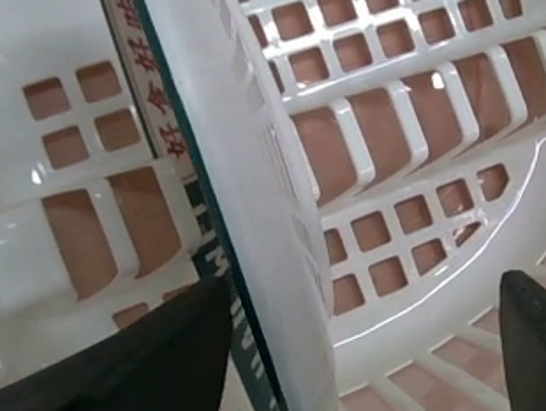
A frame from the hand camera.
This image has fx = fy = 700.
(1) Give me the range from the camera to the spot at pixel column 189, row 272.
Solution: Roughly 30.5cm from the viewpoint.
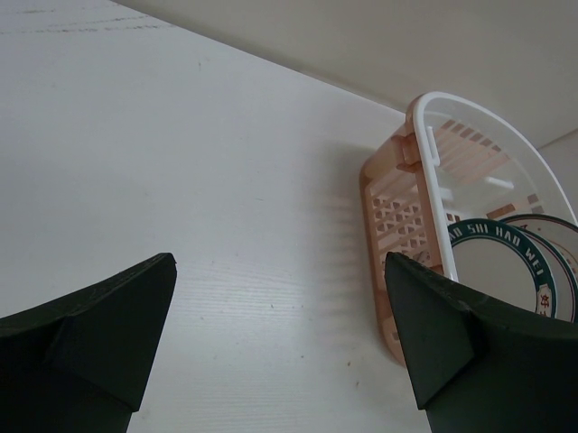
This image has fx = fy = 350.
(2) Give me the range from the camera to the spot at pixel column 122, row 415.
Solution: Roughly 10.5cm from the viewpoint.
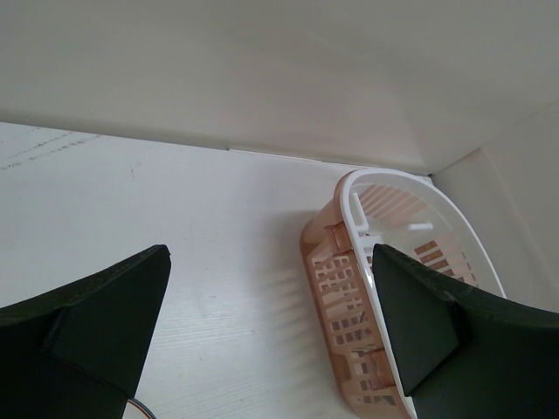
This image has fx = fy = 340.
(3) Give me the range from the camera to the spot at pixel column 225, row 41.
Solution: Roughly 44.2cm from the viewpoint.
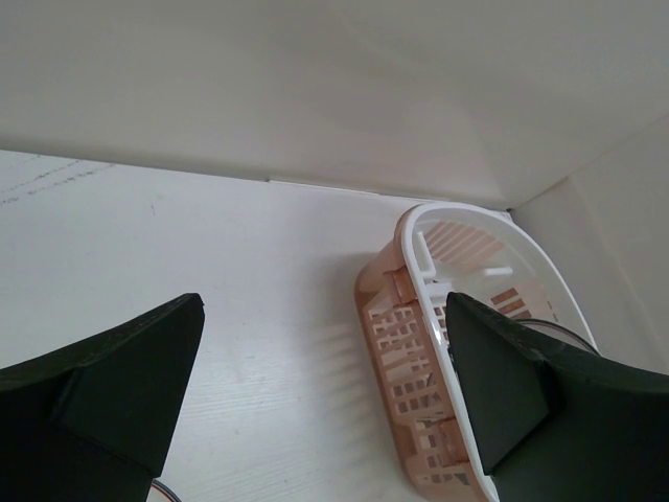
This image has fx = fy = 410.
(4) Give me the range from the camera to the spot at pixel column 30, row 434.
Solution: Roughly 6.6cm from the viewpoint.
